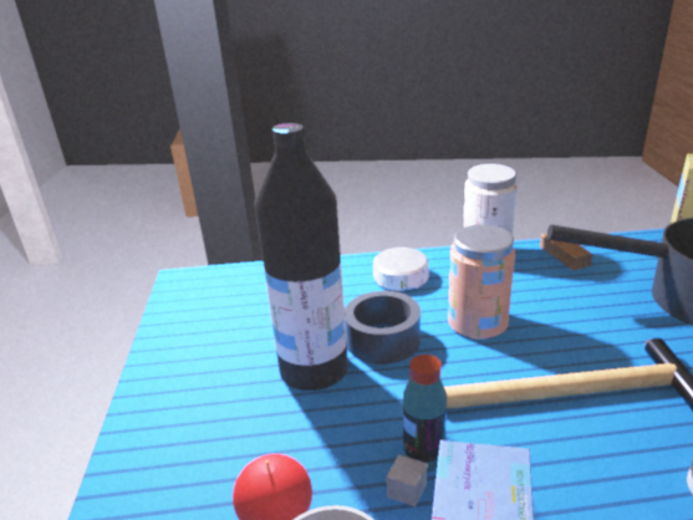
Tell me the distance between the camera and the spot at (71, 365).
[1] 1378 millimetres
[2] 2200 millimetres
2
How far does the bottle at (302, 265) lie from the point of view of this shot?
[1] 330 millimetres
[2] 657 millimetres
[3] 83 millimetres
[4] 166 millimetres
2
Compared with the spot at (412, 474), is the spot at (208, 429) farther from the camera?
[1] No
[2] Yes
2
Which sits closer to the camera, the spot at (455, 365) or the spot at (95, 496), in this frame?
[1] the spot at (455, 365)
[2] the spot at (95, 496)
2
